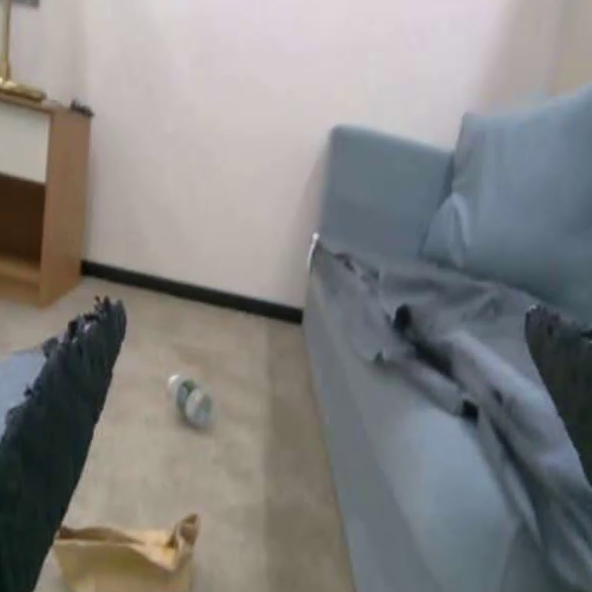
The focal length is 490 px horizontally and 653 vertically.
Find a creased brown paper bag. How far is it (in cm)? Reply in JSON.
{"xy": [105, 563], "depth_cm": 63.0}
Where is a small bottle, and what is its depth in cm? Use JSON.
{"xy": [190, 398], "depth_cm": 104.1}
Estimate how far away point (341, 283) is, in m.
1.007
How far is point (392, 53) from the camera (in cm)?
175.7
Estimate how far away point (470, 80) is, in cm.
178.5
